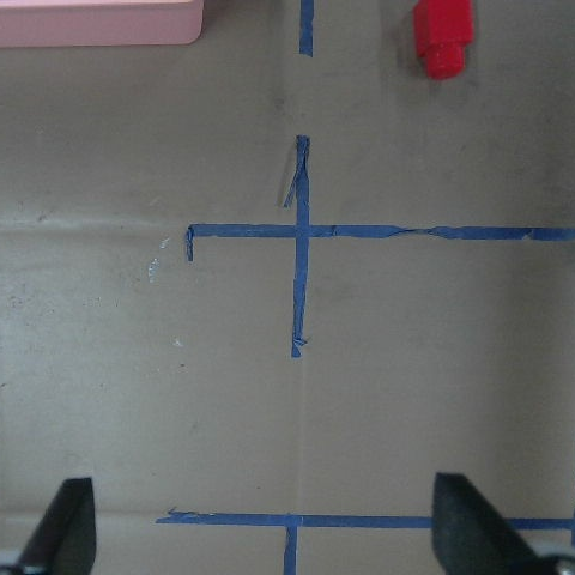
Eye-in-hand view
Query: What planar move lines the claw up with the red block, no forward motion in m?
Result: Shift it 0.142 m right and 0.221 m up.
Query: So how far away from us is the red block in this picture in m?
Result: Somewhere near 0.389 m.
